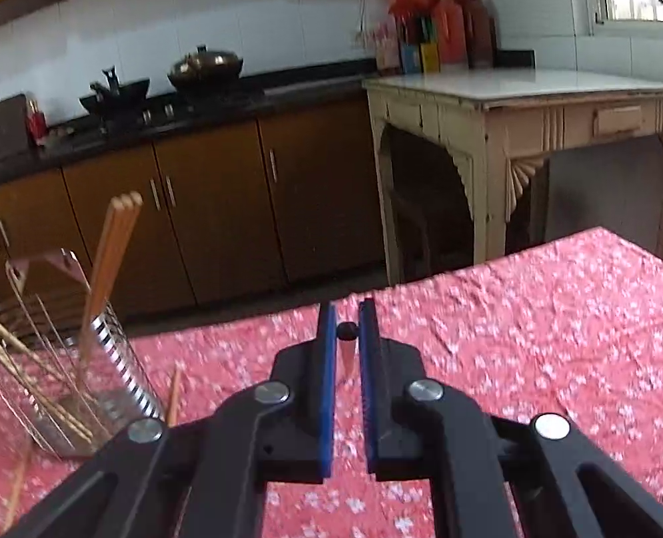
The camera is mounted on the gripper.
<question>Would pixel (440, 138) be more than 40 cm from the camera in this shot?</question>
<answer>Yes.</answer>
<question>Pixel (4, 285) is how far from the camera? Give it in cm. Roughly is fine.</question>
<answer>134 cm.</answer>
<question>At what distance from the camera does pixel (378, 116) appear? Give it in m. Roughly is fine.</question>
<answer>1.27 m.</answer>
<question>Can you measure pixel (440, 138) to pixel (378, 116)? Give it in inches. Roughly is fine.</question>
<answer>18 in.</answer>
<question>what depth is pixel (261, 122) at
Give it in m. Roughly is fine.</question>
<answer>1.33 m.</answer>
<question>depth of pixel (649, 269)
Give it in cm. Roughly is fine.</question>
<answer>43 cm.</answer>
